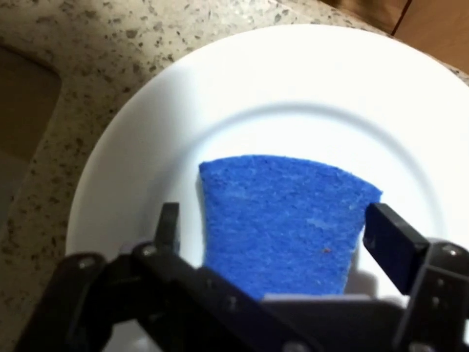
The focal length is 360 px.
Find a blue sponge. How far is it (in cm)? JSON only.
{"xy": [285, 203], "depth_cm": 16.6}
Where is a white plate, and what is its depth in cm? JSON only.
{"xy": [322, 93], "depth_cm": 16.6}
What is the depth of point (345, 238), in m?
0.17
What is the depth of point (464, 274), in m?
0.10
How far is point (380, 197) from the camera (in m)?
0.17
